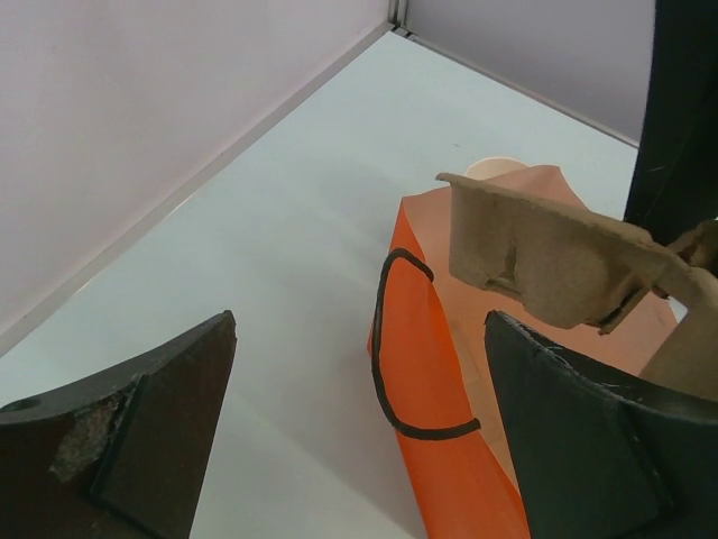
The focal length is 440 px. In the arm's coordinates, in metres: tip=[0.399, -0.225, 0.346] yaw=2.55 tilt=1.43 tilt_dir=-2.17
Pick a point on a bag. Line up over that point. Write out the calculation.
Bag: at (422, 317)
Where the gripper would land: (349, 464)
Error right in the picture ≈ 0.041 m
Error up in the picture ≈ 0.048 m
Picture right, in the arm's axes = (cos(yaw), sin(yaw)) = (cos(2.55), sin(2.55)) = (-0.830, 0.558)
Picture up, in the arm's axes = (-sin(yaw), cos(yaw)) = (-0.558, -0.830)
Move = error right * picture right + error up * picture up = 0.041 * (-0.830, 0.558) + 0.048 * (-0.558, -0.830) = (-0.061, -0.017) m
Target = tip + move = (0.399, -0.225) + (-0.061, -0.017) = (0.338, -0.242) m
Distance to move = sqrt((-0.061)^2 + (-0.017)^2) = 0.063 m
Already lined up (within 0.02 m)? 0.063 >= 0.02, so no
